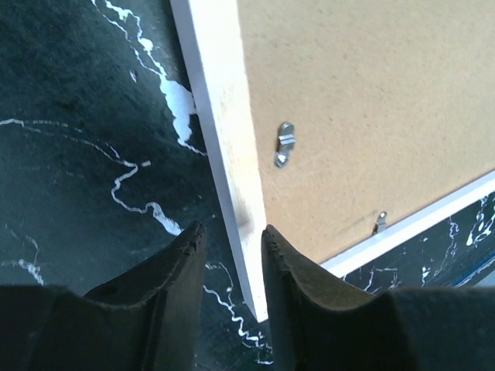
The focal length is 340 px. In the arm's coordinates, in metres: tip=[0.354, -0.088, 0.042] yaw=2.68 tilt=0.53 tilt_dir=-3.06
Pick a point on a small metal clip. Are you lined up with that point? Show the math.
Small metal clip: at (285, 133)
Spot straight below the gripper: (219, 210)
Error right in the image ≈ 0.034 m
Error up in the image ≈ 0.033 m
Image right, in the arm's axes = (cos(yaw), sin(yaw)) = (cos(2.68), sin(2.68)) = (-0.895, 0.445)
Image up, in the arm's axes = (-sin(yaw), cos(yaw)) = (-0.445, -0.895)
Move = error right × image right + error up × image up = 0.034 × (-0.895, 0.445) + 0.033 × (-0.445, -0.895) = (-0.045, -0.014) m
Target = tip + move = (0.354, -0.088) + (-0.045, -0.014) = (0.309, -0.102) m
Length of the move = √((-0.045)² + (-0.014)²) = 0.047 m
Lined up (within 0.02 m)? 0.047 ≥ 0.02, so no
